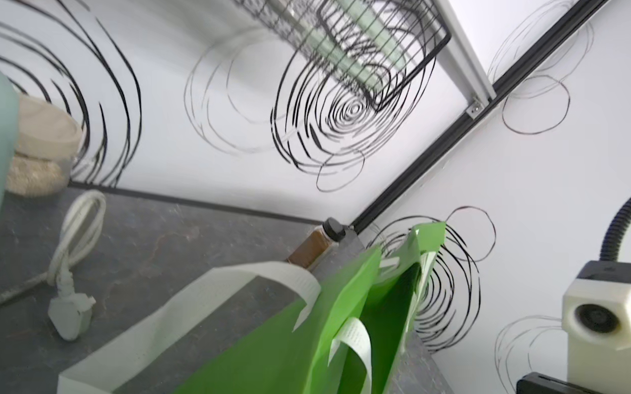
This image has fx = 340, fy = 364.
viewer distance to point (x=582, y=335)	20 centimeters.
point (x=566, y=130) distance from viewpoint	71 centimeters.
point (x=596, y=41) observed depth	71 centimeters.
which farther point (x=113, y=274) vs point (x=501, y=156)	Point (x=501, y=156).
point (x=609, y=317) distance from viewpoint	19 centimeters.
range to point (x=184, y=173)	53 centimeters.
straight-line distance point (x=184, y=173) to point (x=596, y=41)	82 centimeters.
